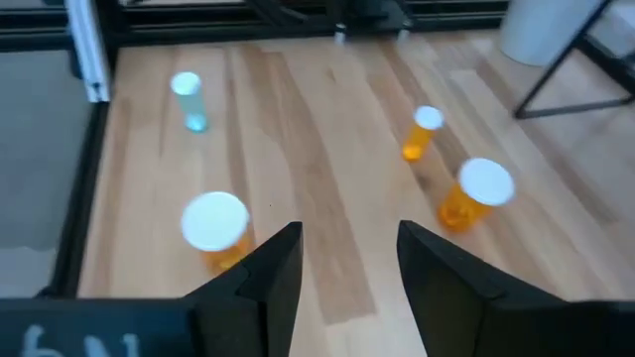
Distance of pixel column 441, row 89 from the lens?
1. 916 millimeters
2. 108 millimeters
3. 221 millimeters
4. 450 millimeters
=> 4
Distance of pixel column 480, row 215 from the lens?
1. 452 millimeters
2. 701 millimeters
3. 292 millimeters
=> 3
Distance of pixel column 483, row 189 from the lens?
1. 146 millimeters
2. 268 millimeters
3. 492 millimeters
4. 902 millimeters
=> 2
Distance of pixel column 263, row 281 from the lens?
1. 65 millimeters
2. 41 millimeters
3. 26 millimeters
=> 1
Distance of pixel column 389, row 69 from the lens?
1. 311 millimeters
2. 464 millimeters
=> 2
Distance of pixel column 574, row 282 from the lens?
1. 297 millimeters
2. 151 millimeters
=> 1
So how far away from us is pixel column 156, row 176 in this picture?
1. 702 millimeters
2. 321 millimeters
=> 2
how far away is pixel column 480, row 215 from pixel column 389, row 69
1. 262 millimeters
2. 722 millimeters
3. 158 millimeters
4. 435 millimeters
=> 1
